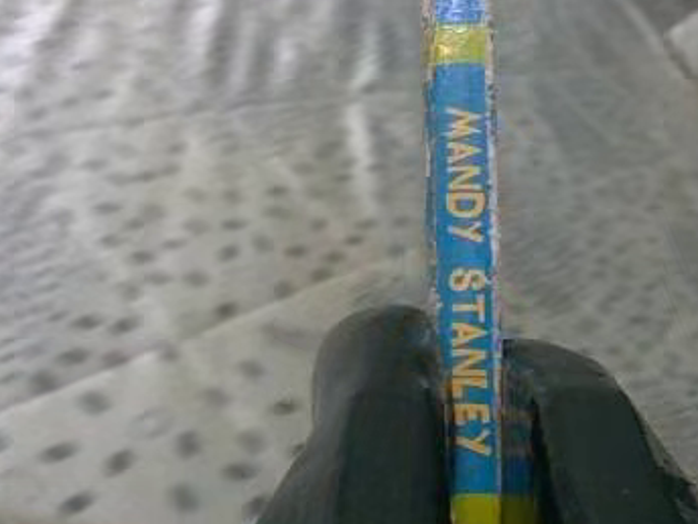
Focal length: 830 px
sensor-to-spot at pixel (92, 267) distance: 0.287 metres
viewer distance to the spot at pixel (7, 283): 0.268 metres
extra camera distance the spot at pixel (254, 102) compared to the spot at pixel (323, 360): 0.309 metres
